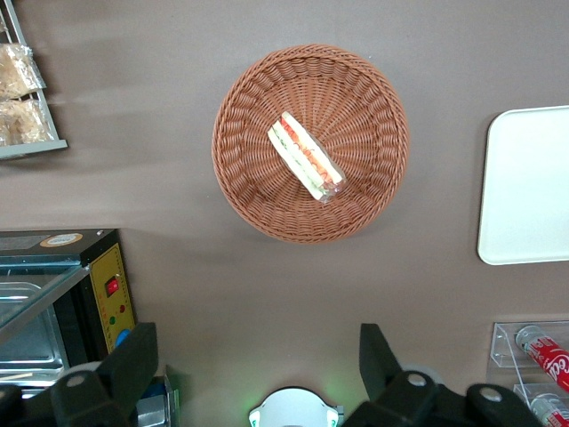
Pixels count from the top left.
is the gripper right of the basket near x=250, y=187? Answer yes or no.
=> Yes.
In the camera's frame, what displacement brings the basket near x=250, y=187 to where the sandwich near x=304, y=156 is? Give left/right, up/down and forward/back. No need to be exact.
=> 3 inches to the right, then 1 inch up, then 4 inches back.
